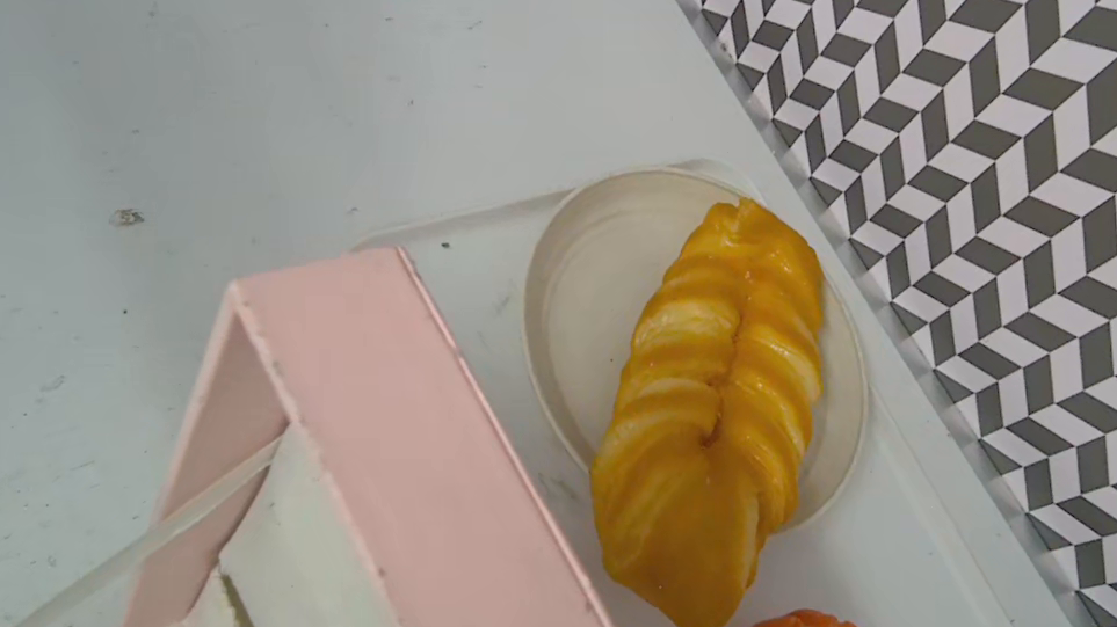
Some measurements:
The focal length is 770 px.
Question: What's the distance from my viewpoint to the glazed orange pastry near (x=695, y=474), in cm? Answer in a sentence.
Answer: It's roughly 33.2 cm from the lens.

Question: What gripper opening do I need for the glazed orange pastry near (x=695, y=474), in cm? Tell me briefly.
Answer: Roughly 9.7 cm.

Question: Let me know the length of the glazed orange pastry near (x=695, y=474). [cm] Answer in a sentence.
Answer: I'd put the glazed orange pastry near (x=695, y=474) at 21.1 cm.

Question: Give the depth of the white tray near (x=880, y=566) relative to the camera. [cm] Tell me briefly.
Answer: About 41.8 cm.

